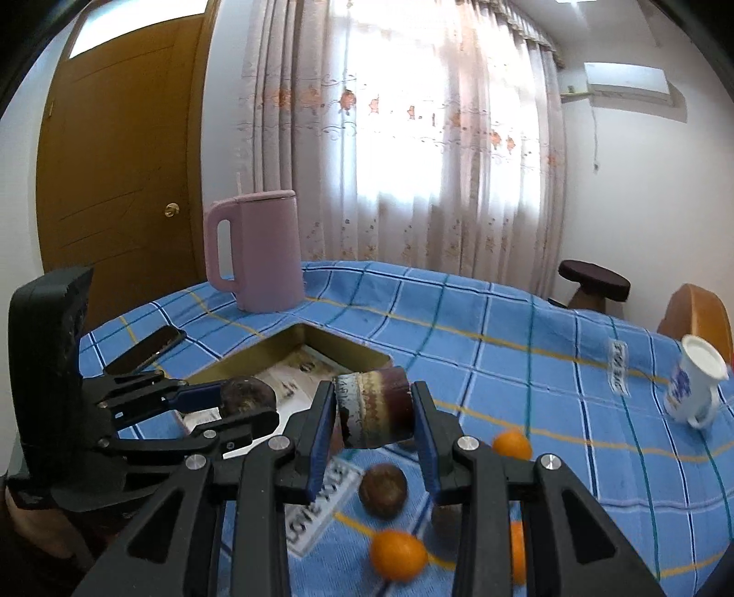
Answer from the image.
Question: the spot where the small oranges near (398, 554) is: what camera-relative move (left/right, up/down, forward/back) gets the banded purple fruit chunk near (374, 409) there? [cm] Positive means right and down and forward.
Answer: (1.5, 10.6, 1.9)

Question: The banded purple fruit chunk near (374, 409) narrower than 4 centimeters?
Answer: Yes

